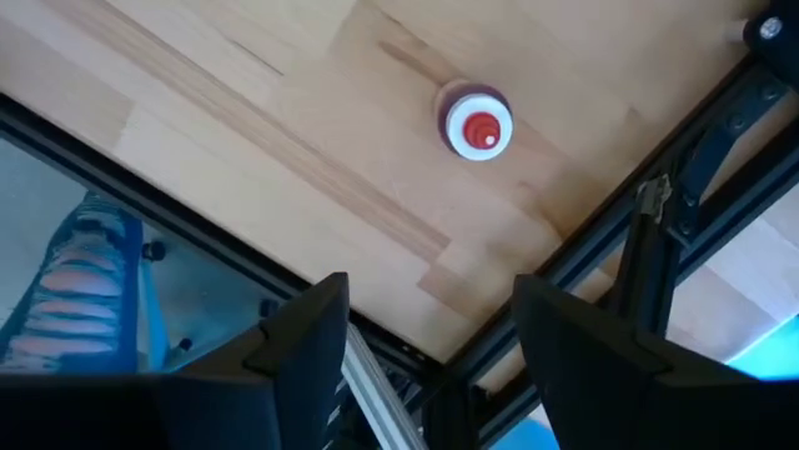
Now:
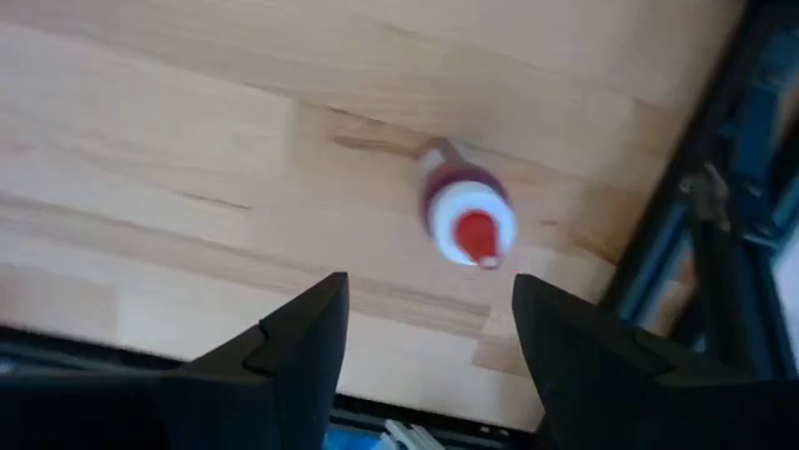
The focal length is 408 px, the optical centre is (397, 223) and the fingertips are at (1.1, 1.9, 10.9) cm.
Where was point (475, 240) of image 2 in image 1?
[476, 140]
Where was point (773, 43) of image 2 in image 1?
[744, 96]
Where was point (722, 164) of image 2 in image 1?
[674, 176]
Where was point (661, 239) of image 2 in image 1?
[605, 229]
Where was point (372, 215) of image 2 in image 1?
[387, 123]
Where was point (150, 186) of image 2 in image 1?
[203, 21]
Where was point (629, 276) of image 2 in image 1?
[570, 252]
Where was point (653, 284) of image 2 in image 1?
[586, 263]
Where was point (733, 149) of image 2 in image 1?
[684, 168]
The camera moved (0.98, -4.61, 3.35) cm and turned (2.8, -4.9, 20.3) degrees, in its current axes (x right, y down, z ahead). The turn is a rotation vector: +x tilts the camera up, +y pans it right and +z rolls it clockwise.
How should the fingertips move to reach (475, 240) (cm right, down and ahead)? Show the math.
Same point in image 1: (476, 140)
Lens distortion: small
Without the rotation = (476, 140) rotated by (-2.8, 4.9, -20.3) degrees = (480, 130)
Disparity in y = 130 - 240 = -110 px
Pixels from centre = 130 - 223 = -93 px
Depth = (focal length * move down - pixels from centre * move ahead) / disparity = (408 * (-4.61) - (-93) * 3.35) / (-110) = (-1880.88 - (-311.55)) / (-110) = -1569.33 / (-110) = 14.3 cm
Right of the camera = (x - centre x) * depth / focal length = (475 - 397) * 14.3 / 408 = 2.7 cm
Down from the camera = (y - centre y) * depth / focal length = (240 - 223) * 14.3 / 408 = 0.6 cm
Offset = (right, down, depth) - fingertips = (2.7, 0.6, 14.3) - (1.1, 1.9, 10.9) = (1.6, -1.3, 3.4) cm
Between the fingers? no
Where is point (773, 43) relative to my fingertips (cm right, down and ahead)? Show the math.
Same point in image 1: (744, 96)
Lens distortion: small
Without the rotation = (744, 96) rotated by (-2.8, 4.9, -20.3) degrees = (732, -15)
Disparity in y = -15 - 43 = -58 px
Pixels from centre = -15 - 223 = -238 px
Depth = (focal length * move down - pixels from centre * move ahead) / disparity = (408 * (-4.61) - (-238) * 3.35) / (-58) = (-1880.88 - (-797.3)) / (-58) = -1083.58 / (-58) = 18.7 cm
Right of the camera: about 17.4 cm
Down from the camera: about -8.3 cm
Offset = (right, down, depth) - fingertips = (17.4, -8.3, 18.7) - (1.1, 1.9, 10.9) = (16.3, -10.2, 7.8) cm
Between the fingers? no
